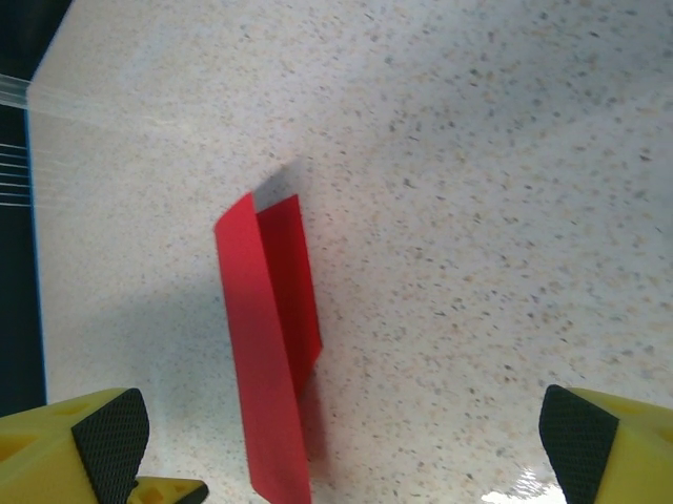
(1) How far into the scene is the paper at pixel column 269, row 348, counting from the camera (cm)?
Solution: 25.1 centimeters.
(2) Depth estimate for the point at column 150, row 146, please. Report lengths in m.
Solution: 0.404 meters.
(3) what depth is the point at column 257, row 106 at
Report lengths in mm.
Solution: 293 millimeters.
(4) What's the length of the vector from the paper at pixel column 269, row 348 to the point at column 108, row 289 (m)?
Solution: 0.323 meters.
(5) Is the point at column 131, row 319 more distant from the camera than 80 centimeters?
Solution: No.
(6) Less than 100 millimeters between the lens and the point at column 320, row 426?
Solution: No.
